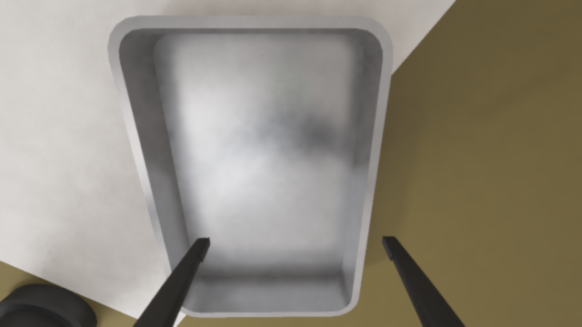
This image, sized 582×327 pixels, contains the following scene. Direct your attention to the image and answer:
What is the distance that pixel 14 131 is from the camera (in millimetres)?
193

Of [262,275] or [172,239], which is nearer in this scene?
[172,239]

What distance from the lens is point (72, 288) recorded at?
257 mm

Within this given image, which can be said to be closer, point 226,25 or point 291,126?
point 226,25

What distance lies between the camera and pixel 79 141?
19.6cm

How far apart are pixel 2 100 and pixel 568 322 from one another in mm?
576

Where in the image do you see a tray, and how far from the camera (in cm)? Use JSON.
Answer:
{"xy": [257, 152], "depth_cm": 19.8}

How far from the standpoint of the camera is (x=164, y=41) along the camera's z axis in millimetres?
167

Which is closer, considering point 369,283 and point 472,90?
point 472,90

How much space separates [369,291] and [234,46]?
0.259m

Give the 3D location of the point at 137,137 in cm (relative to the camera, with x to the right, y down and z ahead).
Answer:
(-9.3, -1.6, 15.4)

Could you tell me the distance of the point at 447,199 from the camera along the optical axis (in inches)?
8.66

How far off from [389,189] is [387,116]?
63 millimetres

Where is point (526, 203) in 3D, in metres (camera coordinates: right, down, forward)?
(0.207, 0.035, 0.222)

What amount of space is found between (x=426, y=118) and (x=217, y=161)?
6.45 inches

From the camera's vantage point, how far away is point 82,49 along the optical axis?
6.74 inches

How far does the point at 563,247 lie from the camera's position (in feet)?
0.794

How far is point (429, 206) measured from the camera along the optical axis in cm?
22.3
